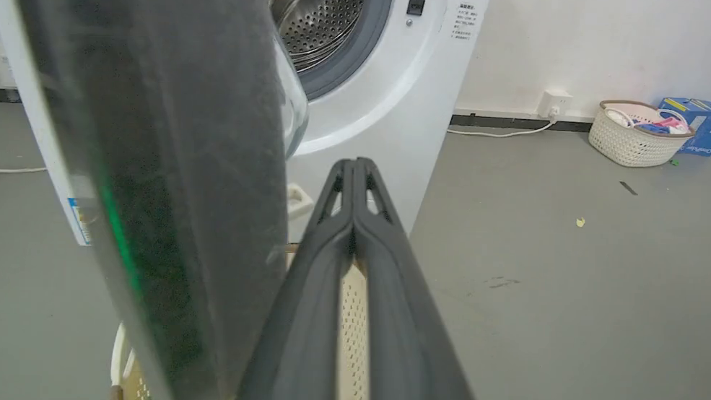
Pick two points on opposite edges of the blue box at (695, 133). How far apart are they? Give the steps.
True size ≈ 21.8 cm
Edges: (693, 154), (699, 99)
Size in the image = √((699 - 693)² + (154 - 99)²) = 55 px
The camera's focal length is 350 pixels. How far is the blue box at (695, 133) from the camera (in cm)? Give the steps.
Depth = focal length · true size / size in the image = 350 · 21.8 / 55 = 138.7 cm
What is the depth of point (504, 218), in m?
0.891
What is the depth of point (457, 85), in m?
0.538
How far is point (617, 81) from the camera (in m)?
1.275
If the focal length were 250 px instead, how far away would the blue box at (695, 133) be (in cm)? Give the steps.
Depth = focal length · true size / size in the image = 250 · 21.8 / 55 = 99.1 cm
